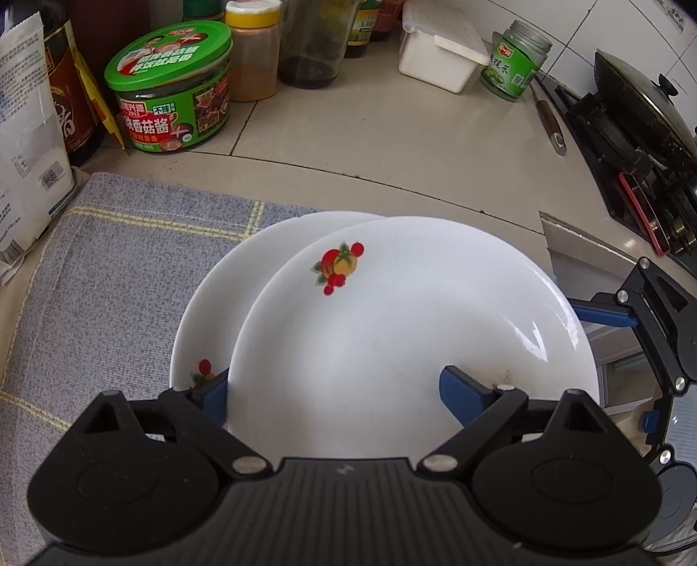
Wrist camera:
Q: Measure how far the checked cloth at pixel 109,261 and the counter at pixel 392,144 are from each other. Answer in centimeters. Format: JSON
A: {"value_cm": 25.3}
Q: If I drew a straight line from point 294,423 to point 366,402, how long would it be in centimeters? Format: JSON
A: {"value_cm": 3.6}
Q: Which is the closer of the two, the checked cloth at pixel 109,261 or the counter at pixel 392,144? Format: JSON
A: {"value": "checked cloth"}
